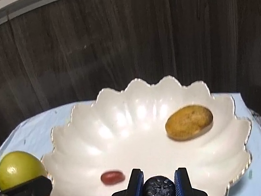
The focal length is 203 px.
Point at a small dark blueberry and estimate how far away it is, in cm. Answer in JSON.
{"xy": [158, 191], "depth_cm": 10.5}
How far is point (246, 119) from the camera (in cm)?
25.0
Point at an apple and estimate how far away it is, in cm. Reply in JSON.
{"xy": [18, 170], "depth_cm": 12.9}
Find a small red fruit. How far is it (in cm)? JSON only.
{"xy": [111, 177], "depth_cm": 26.8}
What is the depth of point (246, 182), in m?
0.249
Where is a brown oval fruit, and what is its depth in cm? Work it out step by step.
Location: (189, 123)
Opposite edges: (165, 130), (212, 114)
Apparent size = sqrt((212 - 165)**2 + (130 - 114)**2) = 50 px
Actual size ~ 7.7 cm
Distance = focal length * actual size / apparent size = 203 * 7.7 / 50 = 31.3 cm
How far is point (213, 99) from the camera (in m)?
0.315
